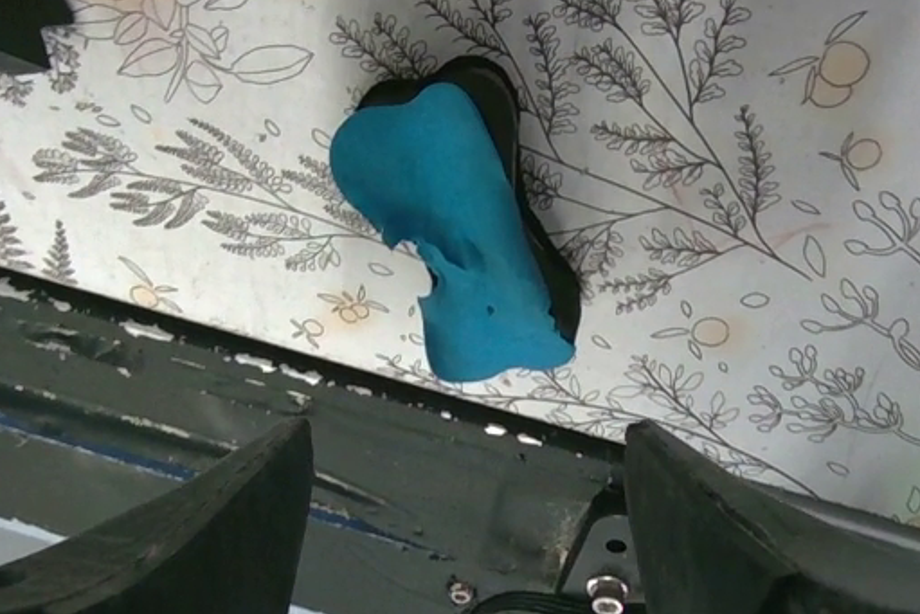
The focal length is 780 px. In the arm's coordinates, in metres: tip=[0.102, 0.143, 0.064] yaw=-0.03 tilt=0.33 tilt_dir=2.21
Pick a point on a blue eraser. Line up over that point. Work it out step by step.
Blue eraser: pixel (465, 242)
Spot straight below the gripper: (501, 316)
Gap right in the image ≈ -0.009 m
Gap up in the image ≈ 0.019 m
Image right, in the arm's axes = (cos(yaw), sin(yaw)) = (cos(-0.03), sin(-0.03)) = (1.000, -0.030)
Image up, in the arm's axes = (-sin(yaw), cos(yaw)) = (0.030, 1.000)
Move = gap right · image right + gap up · image up = -0.009 · (1.000, -0.030) + 0.019 · (0.030, 1.000) = (-0.008, 0.019) m
Goal = tip + move = (0.102, 0.143) + (-0.008, 0.019) = (0.094, 0.162) m
Distance to move = √((-0.008)² + 0.019²) = 0.021 m
Already lined up (within 0.02 m)? 0.021 ≥ 0.02, so no
